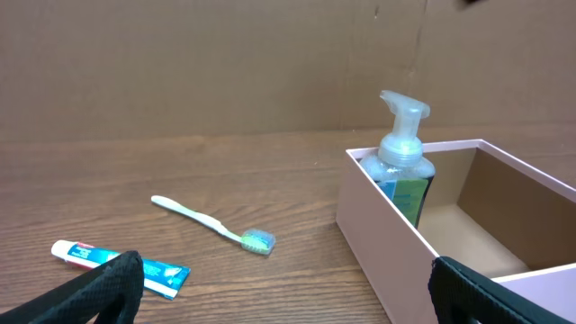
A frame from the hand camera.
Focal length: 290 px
Q1. does the bottle fall within 0.5 m of gripper tips
Return a boolean.
A1. True

